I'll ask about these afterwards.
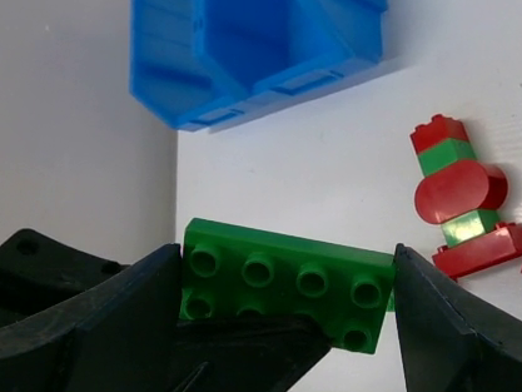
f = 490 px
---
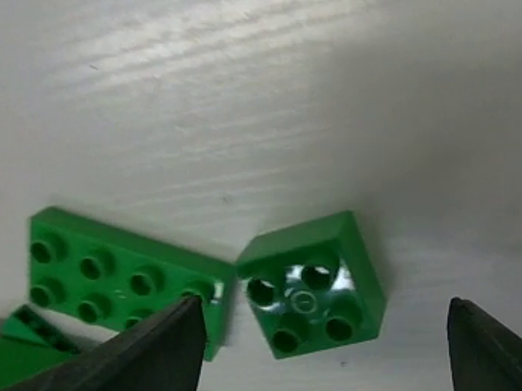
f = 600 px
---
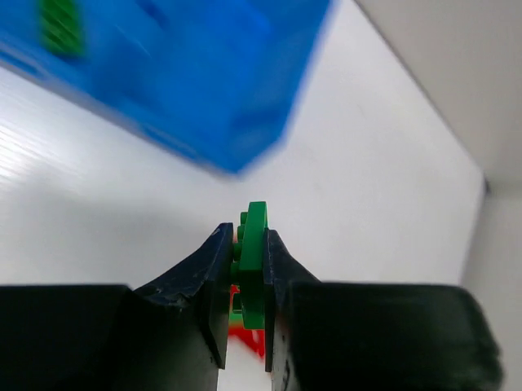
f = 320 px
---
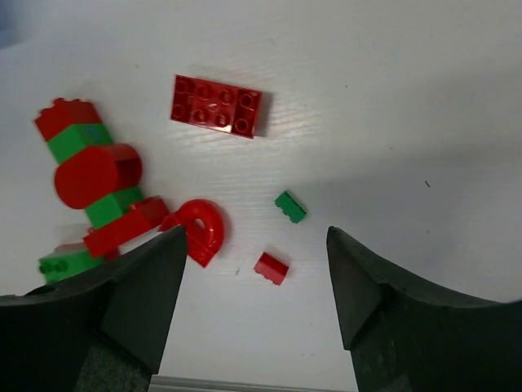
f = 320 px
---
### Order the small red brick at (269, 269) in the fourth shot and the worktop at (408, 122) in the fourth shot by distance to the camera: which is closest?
The worktop.

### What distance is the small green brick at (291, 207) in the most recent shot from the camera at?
Approximately 23.2 cm.

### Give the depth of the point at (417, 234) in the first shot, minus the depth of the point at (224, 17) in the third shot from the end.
24.9 cm.

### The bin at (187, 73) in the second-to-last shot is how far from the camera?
Approximately 36.6 cm.

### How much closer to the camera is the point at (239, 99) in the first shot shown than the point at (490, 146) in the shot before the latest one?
18.8 cm.

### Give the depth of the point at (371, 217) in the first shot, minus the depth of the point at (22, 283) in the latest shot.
12.2 cm.

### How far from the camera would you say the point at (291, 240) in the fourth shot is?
Approximately 24.5 cm.

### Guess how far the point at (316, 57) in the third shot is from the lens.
Approximately 48.5 cm.

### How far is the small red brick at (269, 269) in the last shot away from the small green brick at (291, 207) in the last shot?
Approximately 5.0 cm.

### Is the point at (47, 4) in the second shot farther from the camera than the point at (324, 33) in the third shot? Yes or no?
No.

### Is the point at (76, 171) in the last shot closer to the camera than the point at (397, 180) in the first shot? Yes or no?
Yes.

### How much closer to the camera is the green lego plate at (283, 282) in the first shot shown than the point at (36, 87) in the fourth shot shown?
12.9 cm.

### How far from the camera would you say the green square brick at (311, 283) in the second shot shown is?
Approximately 15.4 cm.

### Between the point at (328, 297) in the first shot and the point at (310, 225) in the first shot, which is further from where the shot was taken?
The point at (310, 225) in the first shot.

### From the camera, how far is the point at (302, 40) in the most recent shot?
Approximately 21.2 cm.

